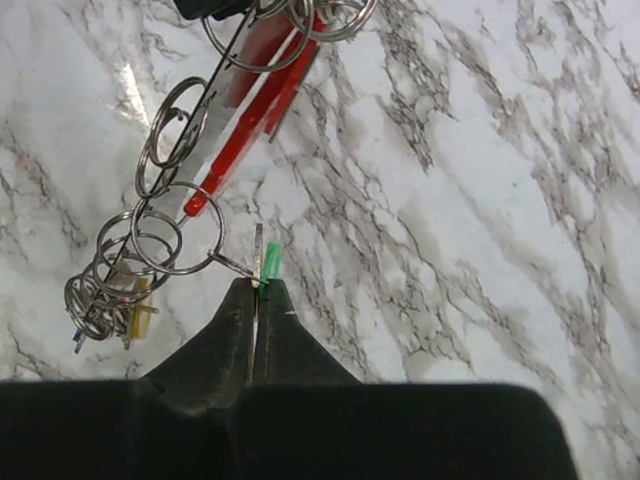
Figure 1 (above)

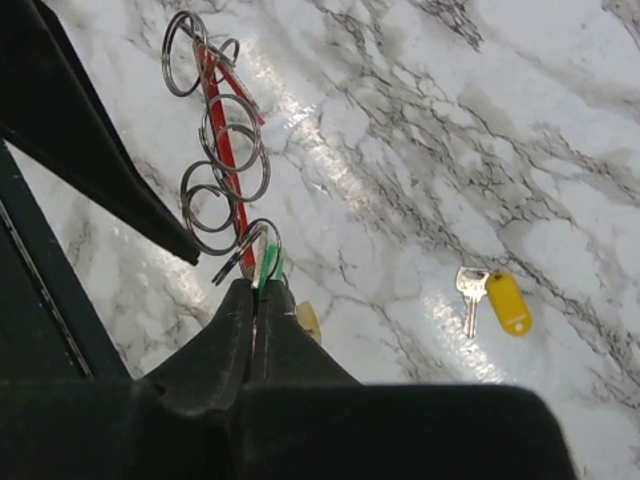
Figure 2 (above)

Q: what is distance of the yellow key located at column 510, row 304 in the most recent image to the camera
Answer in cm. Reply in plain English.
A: Close to 39.3 centimetres.
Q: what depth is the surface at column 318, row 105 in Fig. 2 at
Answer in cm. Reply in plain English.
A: Its depth is about 42.3 centimetres.
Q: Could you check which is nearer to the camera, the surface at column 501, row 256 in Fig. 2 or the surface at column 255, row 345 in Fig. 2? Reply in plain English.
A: The nearer one is the surface at column 255, row 345 in Fig. 2.
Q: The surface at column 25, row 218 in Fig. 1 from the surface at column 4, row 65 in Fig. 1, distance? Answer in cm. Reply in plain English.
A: 10.7 centimetres
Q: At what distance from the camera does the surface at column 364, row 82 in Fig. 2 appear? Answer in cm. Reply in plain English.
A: About 42.2 centimetres from the camera.
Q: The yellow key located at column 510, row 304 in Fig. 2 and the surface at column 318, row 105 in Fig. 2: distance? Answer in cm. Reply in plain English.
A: Roughly 21.3 centimetres.
